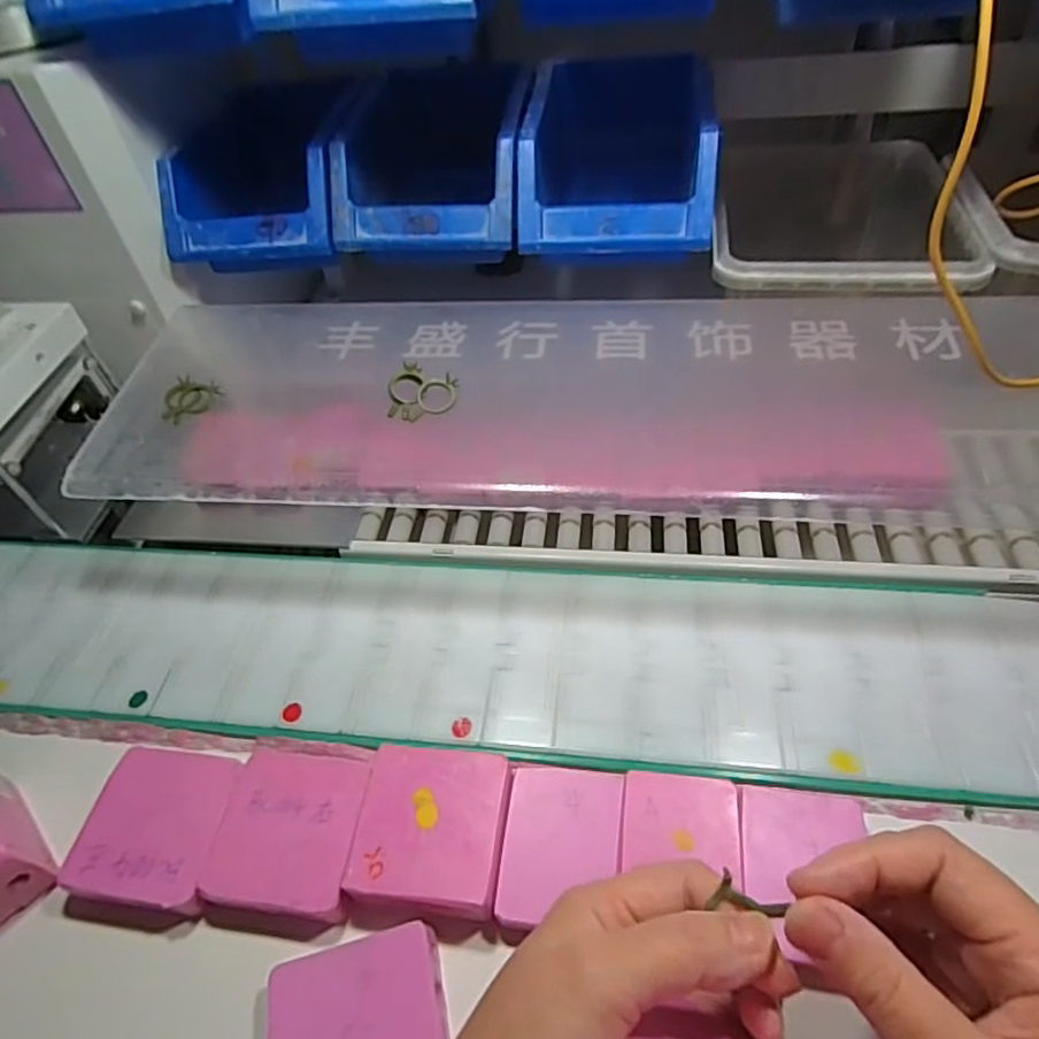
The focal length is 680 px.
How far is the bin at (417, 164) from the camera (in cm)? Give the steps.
Edge pixels: (329, 161), (516, 161)
Physical size ~ 13.4 cm
Apparent size = 516 - 329 = 187 px
Depth = focal length * physical size / apparent size = 680 * 13.4 / 187 = 48.7 cm
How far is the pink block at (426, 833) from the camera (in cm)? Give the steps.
Edge pixels: (438, 749), (415, 915)
Physical size ~ 7.9 cm
Apparent size = sqrt((438 - 415)**2 + (915 - 749)**2) = 168 px
Depth = focal length * physical size / apparent size = 680 * 7.9 / 168 = 32.0 cm
